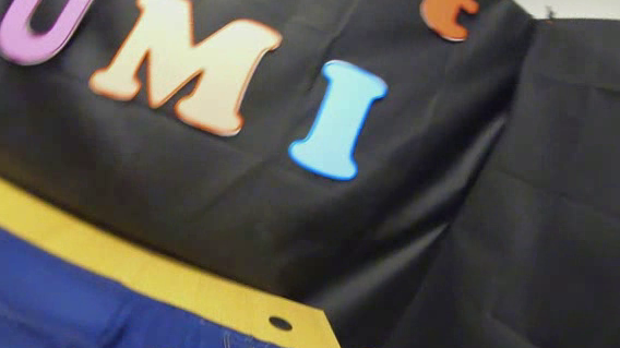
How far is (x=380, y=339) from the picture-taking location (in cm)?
95.4

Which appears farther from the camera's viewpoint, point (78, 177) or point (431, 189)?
point (431, 189)

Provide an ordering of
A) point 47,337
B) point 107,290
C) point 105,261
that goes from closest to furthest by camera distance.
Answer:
point 47,337 < point 107,290 < point 105,261

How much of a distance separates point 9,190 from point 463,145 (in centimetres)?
119.1

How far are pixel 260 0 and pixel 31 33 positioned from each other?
0.513 meters

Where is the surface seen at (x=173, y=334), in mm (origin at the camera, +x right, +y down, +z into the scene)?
(-209, 281, 456)

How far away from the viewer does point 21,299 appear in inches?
12.89

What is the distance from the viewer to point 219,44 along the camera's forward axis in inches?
25.89

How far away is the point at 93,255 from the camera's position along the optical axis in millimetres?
582

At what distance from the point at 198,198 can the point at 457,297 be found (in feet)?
2.432

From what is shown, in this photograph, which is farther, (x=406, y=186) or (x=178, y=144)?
(x=406, y=186)

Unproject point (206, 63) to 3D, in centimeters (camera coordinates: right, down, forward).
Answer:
(-20.4, -26.0, 65.9)

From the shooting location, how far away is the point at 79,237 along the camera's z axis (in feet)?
2.033

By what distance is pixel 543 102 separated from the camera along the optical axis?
82.3 cm

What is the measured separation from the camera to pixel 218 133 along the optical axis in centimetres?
69.9

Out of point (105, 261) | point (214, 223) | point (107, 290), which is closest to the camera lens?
point (107, 290)

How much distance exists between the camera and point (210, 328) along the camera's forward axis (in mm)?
525

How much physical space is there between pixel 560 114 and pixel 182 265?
1.090 metres

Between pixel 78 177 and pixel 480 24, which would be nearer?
pixel 78 177

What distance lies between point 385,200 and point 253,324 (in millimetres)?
459

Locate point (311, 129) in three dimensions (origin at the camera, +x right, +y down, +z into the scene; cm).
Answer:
(0.5, -11.0, 75.0)

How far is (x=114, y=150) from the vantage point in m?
0.643

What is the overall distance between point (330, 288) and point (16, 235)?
77.1cm
